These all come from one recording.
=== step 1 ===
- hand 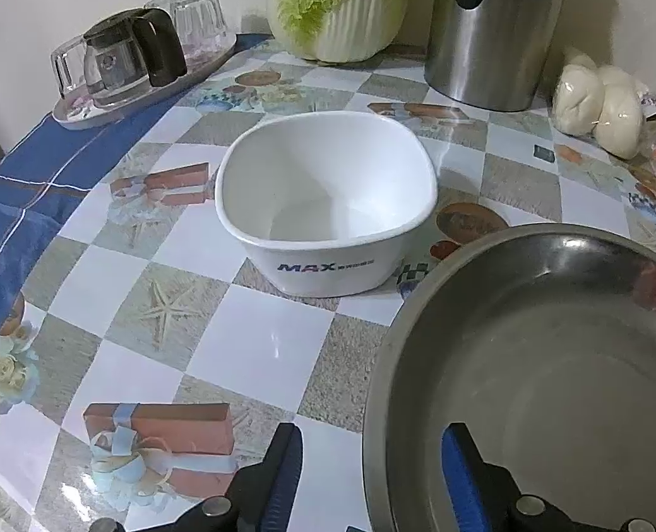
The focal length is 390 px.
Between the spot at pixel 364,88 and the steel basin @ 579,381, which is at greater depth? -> That's the spot at pixel 364,88.
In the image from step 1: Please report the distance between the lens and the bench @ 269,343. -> Somewhere near 20.4 cm.
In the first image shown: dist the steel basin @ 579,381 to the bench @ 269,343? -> About 16.2 cm, straight-line.
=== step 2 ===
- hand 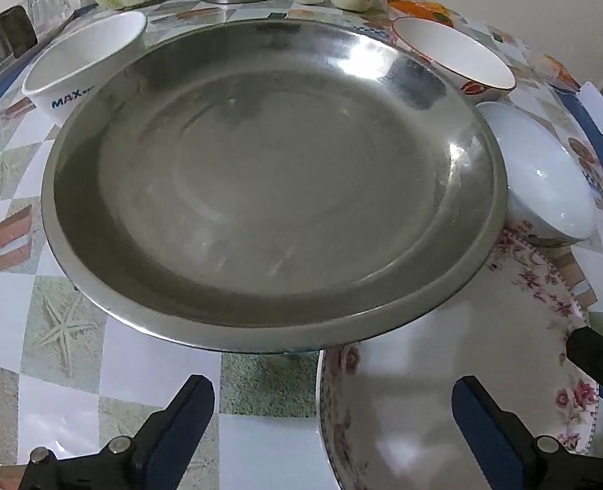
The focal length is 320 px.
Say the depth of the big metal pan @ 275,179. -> It's about 16.1 cm away.
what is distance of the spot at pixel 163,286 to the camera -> It's roughly 11.9 cm from the lens.
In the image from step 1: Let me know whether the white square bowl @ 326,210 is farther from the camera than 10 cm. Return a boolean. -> True
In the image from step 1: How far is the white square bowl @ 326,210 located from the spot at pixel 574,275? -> It's about 15.9 cm.
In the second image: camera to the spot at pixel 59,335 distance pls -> 13.6 cm from the camera.
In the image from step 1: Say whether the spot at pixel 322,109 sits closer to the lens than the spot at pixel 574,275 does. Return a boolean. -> False
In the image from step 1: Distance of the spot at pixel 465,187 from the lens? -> That's 27.1 cm.
